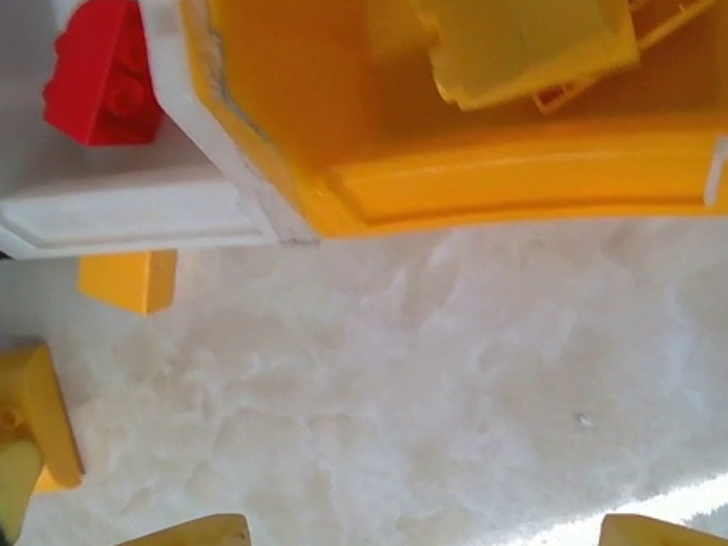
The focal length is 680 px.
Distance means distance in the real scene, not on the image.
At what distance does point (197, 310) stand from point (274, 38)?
129 mm

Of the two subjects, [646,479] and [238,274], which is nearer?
[646,479]

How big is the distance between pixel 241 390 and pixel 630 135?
0.567ft

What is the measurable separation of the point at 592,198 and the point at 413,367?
9.3 centimetres

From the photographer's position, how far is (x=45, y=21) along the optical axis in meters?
0.251

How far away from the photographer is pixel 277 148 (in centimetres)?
16.2

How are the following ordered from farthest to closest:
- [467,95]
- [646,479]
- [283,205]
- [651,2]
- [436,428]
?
[436,428], [646,479], [283,205], [651,2], [467,95]

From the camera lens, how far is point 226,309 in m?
0.256

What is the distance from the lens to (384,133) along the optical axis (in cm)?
20.8

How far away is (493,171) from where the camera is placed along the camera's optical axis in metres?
0.162

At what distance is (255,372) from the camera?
0.257 m

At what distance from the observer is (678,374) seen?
195 millimetres

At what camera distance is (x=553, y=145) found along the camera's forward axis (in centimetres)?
15.3

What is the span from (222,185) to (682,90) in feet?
0.418

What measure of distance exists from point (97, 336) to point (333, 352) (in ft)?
0.351

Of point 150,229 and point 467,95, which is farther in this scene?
point 150,229

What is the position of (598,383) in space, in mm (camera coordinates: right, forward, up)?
(73, 206, -34)

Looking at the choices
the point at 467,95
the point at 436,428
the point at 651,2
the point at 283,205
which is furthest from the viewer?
the point at 436,428

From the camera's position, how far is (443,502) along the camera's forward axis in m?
0.237

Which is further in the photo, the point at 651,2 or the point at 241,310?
the point at 241,310

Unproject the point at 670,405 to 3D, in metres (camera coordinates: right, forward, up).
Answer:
(0.093, 0.198, -0.040)

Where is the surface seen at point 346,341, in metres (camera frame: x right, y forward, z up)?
(-0.006, 0.238, -0.024)

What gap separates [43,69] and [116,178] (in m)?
0.065
